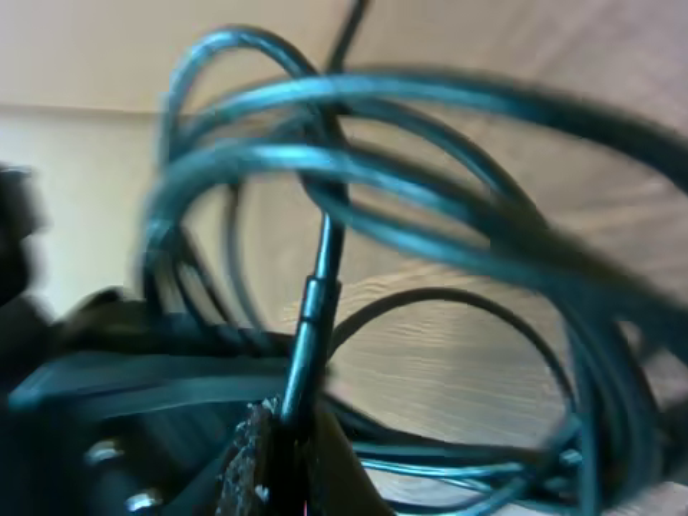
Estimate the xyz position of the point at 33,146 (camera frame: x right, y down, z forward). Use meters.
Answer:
(-0.545, -0.195, 0.765)

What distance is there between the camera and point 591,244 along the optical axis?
242 mm

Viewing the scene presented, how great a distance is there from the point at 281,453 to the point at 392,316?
38.7cm

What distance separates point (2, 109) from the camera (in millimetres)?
734

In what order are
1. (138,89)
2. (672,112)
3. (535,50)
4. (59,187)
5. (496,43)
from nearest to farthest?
(672,112)
(535,50)
(496,43)
(138,89)
(59,187)

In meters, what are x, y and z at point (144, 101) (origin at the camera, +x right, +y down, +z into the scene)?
(-0.342, -0.269, 0.764)

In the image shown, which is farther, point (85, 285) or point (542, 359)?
point (85, 285)

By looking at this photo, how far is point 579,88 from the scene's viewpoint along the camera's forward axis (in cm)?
24.0

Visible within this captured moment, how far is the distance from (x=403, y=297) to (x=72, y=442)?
1.104 feet

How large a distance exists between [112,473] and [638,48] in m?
0.259

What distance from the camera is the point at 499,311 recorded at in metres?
0.308

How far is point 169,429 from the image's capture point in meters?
0.128

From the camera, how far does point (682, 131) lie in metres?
0.198

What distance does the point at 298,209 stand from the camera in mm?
743

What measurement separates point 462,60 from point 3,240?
29.9 cm

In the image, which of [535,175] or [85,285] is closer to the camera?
[535,175]

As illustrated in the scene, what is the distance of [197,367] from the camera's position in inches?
4.95
